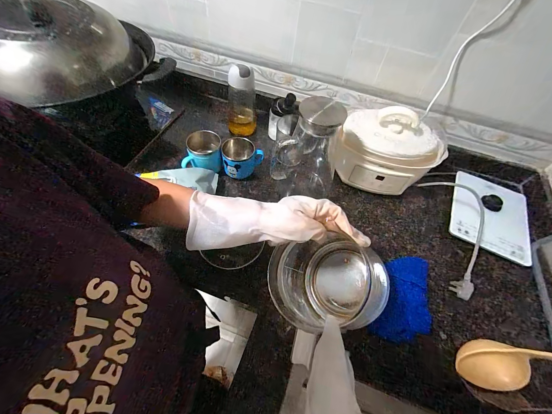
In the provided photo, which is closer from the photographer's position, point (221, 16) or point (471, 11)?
point (471, 11)

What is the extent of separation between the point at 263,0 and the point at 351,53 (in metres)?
0.246

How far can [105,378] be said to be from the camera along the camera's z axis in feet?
0.668

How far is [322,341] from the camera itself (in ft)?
0.918

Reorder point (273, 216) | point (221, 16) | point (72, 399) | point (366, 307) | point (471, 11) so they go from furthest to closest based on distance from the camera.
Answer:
point (221, 16) → point (471, 11) → point (366, 307) → point (273, 216) → point (72, 399)

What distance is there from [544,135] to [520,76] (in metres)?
0.168

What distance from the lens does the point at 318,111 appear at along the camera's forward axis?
453 mm

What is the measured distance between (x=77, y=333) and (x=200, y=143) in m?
0.490

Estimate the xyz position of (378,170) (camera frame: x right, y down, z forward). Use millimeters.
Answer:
(237, -85, 570)

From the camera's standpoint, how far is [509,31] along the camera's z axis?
19.05 inches

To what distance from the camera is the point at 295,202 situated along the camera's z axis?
0.349 meters

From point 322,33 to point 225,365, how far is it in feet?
4.088

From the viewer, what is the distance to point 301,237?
1.092ft

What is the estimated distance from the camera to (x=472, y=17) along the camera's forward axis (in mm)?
477

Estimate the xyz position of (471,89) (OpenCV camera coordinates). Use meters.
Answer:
(0.466, -0.279, 0.587)

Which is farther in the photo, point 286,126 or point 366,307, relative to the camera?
point 286,126

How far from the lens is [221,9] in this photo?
0.630 m

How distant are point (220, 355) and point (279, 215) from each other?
101.5cm

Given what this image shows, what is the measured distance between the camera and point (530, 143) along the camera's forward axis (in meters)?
0.625

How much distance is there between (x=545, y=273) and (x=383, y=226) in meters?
0.351

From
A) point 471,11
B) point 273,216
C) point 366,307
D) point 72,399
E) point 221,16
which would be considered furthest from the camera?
point 221,16

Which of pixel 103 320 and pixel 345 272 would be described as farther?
pixel 345 272

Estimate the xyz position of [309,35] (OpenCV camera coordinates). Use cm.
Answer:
(8.7, -44.2, 63.5)
